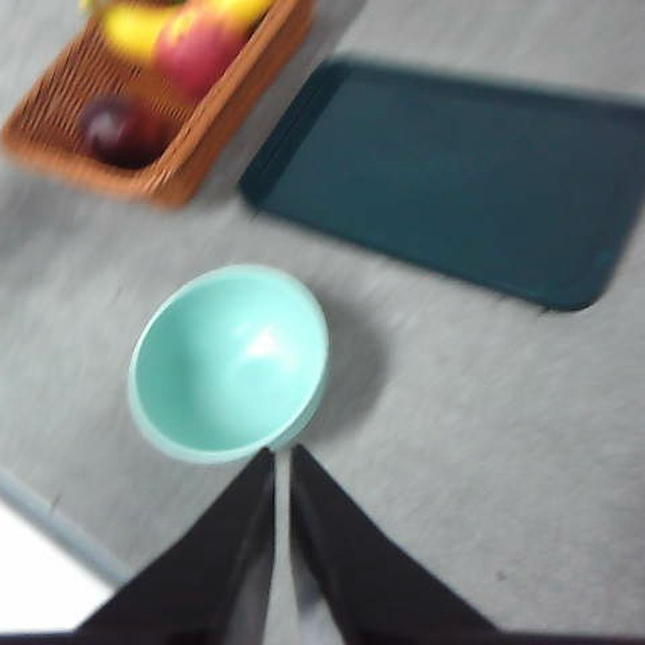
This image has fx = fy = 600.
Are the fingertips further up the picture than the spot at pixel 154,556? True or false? True.
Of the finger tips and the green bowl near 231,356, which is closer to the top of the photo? The green bowl near 231,356 is nearer the top of the photo than the finger tips.
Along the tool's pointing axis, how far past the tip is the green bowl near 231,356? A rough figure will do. Roughly 10 inches.
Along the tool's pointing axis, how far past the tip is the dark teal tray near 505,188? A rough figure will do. Roughly 12 inches.
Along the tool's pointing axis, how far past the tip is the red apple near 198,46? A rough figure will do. Roughly 16 inches.
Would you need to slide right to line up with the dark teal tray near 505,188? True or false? True.
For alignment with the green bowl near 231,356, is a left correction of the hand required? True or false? True.
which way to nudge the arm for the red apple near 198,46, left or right Left.
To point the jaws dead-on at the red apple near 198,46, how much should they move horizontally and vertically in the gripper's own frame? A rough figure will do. Shift 2 inches left and 4 inches up.
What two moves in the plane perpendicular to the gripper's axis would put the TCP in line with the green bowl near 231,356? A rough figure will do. Left 1 inch and down 4 inches.
